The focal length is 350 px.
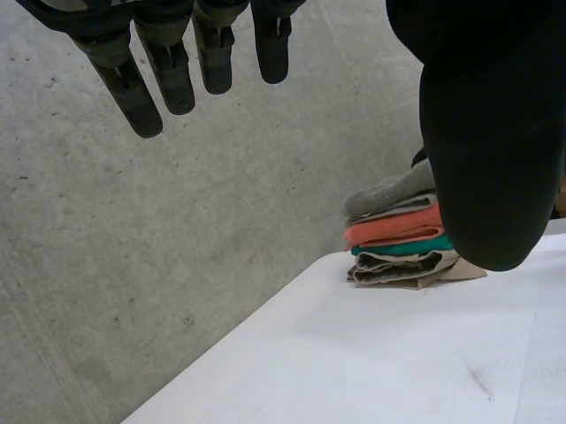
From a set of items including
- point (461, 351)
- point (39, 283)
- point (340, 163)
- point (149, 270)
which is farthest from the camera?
point (340, 163)

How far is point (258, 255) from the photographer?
2.749 feet

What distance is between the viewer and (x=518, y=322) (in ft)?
1.325

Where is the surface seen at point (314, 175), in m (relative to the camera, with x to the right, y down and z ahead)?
(0.091, -0.118, 1.036)

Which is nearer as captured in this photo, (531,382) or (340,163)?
(531,382)

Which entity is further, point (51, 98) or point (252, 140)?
point (252, 140)

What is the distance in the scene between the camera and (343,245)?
3.523 feet

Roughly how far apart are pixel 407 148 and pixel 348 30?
54.1 cm

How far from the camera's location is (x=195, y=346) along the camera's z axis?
686 millimetres

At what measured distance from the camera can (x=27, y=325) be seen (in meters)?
0.512

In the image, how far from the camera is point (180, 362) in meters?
0.659

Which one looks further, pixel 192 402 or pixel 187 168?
pixel 187 168

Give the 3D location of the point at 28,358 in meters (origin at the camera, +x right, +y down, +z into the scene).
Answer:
(-0.375, 0.211, 0.505)

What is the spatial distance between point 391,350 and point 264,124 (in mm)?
669

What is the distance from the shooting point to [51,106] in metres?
0.587

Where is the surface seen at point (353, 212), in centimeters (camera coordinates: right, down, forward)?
(12.9, -0.5, 64.6)

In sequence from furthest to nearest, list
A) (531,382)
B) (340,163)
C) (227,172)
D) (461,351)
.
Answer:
(340,163) > (227,172) > (461,351) > (531,382)

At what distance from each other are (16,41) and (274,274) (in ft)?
2.198

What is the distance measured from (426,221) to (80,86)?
2.120ft

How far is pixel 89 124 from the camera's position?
624 millimetres

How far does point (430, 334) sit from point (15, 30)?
794 mm

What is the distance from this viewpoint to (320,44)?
1188mm

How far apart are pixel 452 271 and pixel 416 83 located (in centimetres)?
143.6
